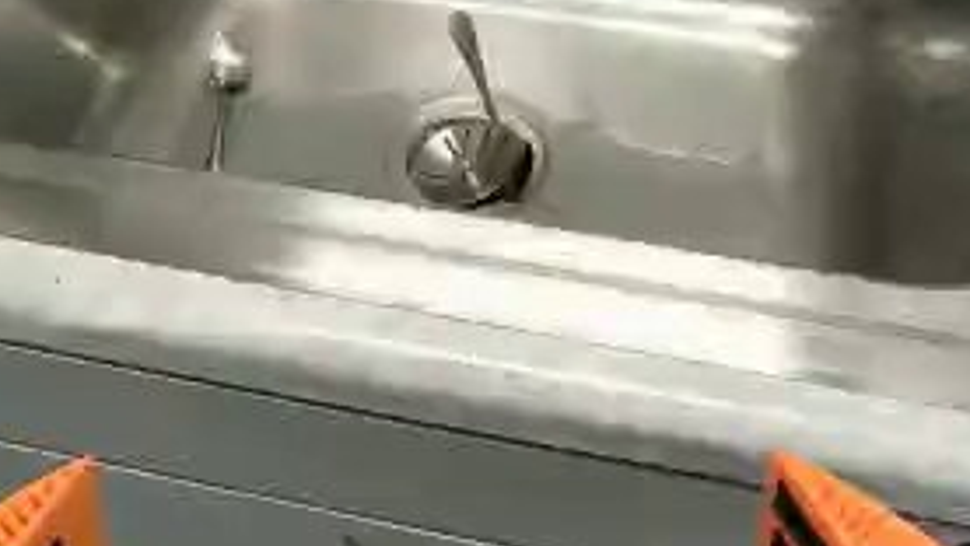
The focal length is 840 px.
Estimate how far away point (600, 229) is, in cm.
55.7
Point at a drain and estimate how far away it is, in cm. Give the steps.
Pixel: (467, 159)
Edge pixels: (407, 161), (541, 161)
Span in the image = 541 - 407 = 134 px
Actual span ≈ 9.5 cm
Distance from the camera = focal length × actual span / span in the image = 840 × 9.5 / 134 = 59.6 cm
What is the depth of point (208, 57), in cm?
63.1
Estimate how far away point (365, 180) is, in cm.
59.3
